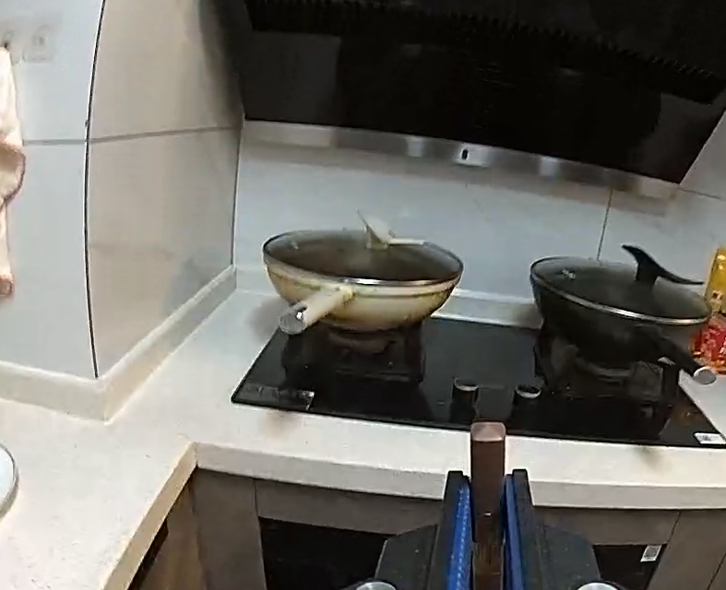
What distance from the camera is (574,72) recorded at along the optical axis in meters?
0.886

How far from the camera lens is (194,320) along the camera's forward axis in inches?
39.79

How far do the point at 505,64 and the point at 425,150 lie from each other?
235 mm

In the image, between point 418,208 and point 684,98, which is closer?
point 684,98

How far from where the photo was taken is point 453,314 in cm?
118.8

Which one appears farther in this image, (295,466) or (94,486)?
(295,466)

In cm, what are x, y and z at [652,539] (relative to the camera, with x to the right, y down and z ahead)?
(40.4, 35.4, 68.2)

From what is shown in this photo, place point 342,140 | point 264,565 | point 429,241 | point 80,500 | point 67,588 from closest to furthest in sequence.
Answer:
point 67,588
point 80,500
point 264,565
point 342,140
point 429,241

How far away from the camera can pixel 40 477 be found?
1.872 feet

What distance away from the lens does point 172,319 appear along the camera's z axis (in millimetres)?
924

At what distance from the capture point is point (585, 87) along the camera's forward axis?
0.903 meters

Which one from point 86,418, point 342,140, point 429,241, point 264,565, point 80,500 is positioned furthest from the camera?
point 429,241

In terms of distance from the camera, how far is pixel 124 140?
0.694m

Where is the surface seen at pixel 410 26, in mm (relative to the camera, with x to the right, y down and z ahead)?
(60, -441, 859)

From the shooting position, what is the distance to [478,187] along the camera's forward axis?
1.140 meters

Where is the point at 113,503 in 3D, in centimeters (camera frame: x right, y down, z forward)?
(-28.3, 21.6, 55.0)

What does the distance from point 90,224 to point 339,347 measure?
1.524ft

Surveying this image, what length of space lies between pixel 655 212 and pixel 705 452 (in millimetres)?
589

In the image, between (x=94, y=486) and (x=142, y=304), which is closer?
(x=94, y=486)

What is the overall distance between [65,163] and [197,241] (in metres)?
0.421

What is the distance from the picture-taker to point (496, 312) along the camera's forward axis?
3.878 feet

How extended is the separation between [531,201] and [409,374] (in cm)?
48.9

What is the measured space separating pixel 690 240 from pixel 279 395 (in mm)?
938
